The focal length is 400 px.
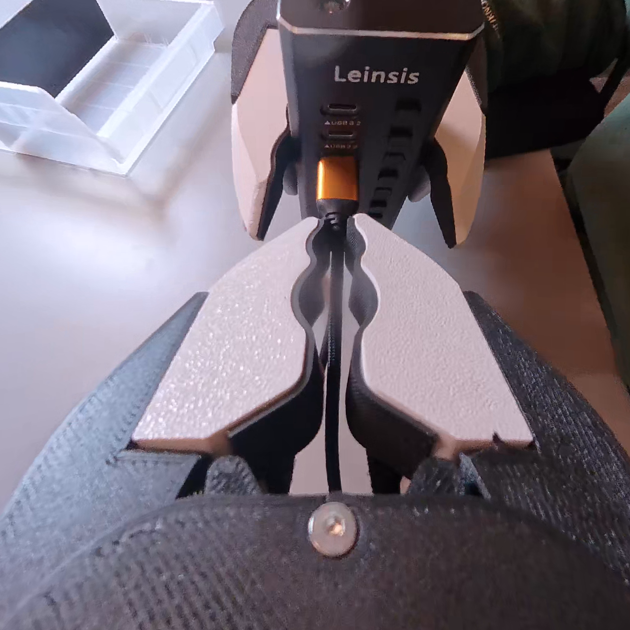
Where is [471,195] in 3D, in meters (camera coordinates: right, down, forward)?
(0.060, -0.046, 0.145)

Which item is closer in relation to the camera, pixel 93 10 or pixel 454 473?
pixel 454 473

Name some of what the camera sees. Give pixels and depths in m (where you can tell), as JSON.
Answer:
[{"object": "clear plastic bin", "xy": [147, 106]}, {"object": "bench", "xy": [27, 293], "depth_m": 0.326}, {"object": "orange-shelled USB plug", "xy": [337, 180], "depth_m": 0.135}, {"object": "black divider", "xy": [48, 34], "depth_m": 0.378}, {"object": "black hub", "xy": [378, 81], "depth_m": 0.102}, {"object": "black cable", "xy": [332, 370]}]

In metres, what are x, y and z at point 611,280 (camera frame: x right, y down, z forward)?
(0.188, -0.023, 0.242)

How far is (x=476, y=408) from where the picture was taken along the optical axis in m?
0.071

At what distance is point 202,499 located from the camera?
0.058 meters

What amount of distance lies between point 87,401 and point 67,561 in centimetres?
2.6

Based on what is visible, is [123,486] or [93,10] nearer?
[123,486]

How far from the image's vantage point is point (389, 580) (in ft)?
0.166

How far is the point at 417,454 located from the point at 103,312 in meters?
0.296

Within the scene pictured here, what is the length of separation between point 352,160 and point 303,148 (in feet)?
0.059

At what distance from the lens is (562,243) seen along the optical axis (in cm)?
27.9

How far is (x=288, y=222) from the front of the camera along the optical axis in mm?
319

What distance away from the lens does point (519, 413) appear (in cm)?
7.0

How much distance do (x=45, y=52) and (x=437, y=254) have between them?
0.434 metres

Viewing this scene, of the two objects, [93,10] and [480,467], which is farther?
[93,10]

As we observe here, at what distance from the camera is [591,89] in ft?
1.001

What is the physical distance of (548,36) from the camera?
268 millimetres
